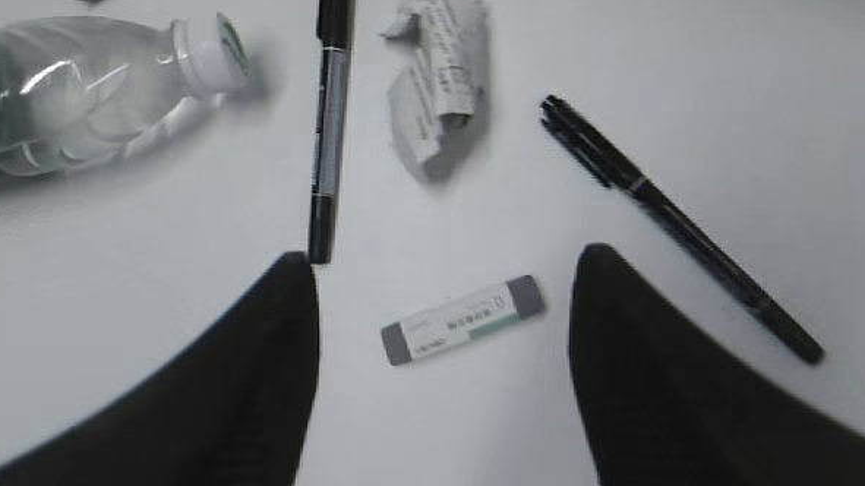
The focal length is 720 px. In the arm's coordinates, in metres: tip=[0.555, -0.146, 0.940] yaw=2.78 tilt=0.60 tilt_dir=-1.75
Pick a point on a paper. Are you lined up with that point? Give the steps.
Paper: at (444, 84)
Going straight down, the gripper lands at: (488, 286)
Offset right in the picture ≈ -0.014 m
Offset up in the picture ≈ 0.073 m
Picture right, in the arm's axes = (cos(yaw), sin(yaw)) = (cos(2.78), sin(2.78)) = (-0.935, 0.354)
Picture up, in the arm's axes = (-sin(yaw), cos(yaw)) = (-0.354, -0.935)
Move = offset right × picture right + offset up × picture up = -0.014 × (-0.935, 0.354) + 0.073 × (-0.354, -0.935) = (-0.013, -0.073) m
Target = tip + move = (0.555, -0.146) + (-0.013, -0.073) = (0.542, -0.219) m
Length of the move = √((-0.013)² + (-0.073)²) = 0.074 m
Lined up (within 0.02 m)? 0.074 ≥ 0.02, so no
